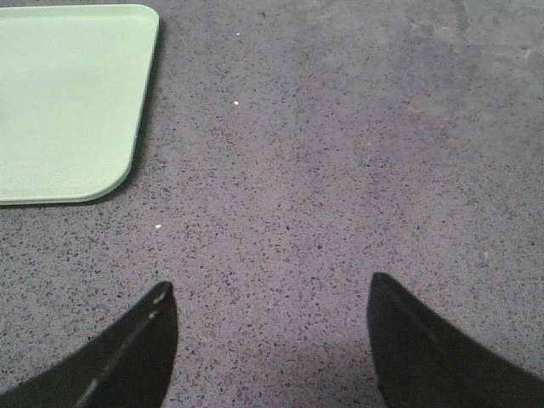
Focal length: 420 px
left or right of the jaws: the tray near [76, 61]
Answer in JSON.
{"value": "left"}
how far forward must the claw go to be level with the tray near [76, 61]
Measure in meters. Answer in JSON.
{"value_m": 0.340}
